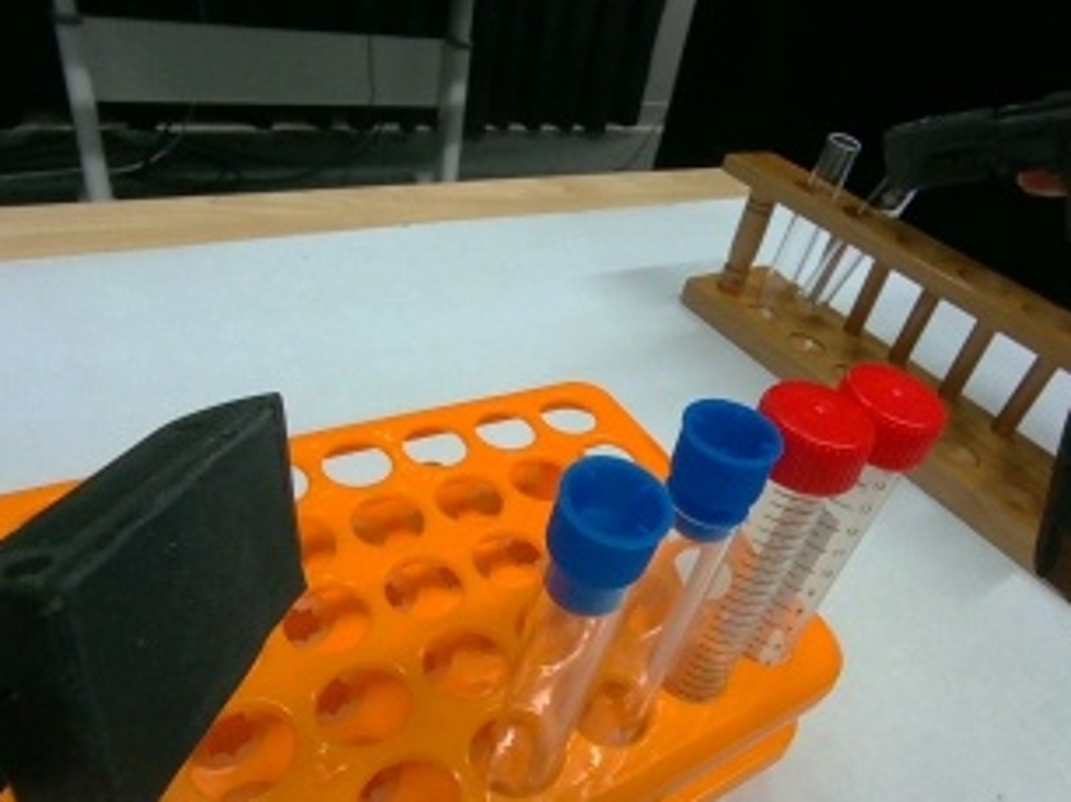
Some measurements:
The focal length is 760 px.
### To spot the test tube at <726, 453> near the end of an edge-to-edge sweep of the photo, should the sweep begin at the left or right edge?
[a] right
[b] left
b

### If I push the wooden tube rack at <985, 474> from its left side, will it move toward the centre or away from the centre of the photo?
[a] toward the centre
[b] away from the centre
b

